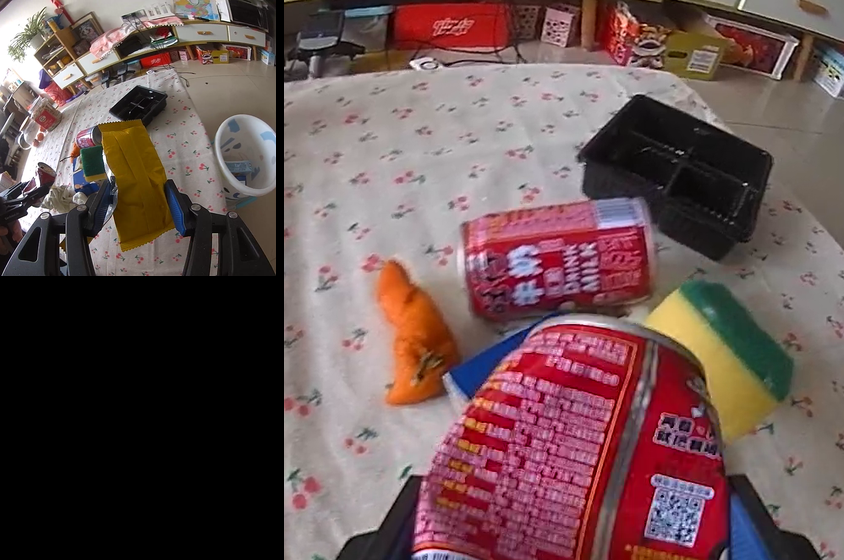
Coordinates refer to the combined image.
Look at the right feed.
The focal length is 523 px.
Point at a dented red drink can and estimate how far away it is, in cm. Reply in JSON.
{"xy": [572, 483], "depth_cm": 9.9}
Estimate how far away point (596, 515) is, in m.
0.10
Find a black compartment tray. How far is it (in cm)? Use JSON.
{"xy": [679, 174], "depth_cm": 32.1}
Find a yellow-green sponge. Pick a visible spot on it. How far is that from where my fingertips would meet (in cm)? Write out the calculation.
Where the fingertips would meet: pixel (574, 490), depth ≈ 13.1 cm
Yellow-green sponge: pixel (724, 348), depth ≈ 18.8 cm
Forward = object depth - fingertip depth = 18.8 - 13.1 = 5.7 cm
Right of the fingertips ≈ 5.6 cm
Down from the fingertips ≈ -3.7 cm
Total distance = √(forward² + right² + down²) = √(5.7² + 5.6² + (-3.7)²) = 8.8 cm
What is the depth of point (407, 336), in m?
0.22
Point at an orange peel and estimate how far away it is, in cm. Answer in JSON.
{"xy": [416, 339], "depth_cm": 21.9}
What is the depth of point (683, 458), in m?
0.10
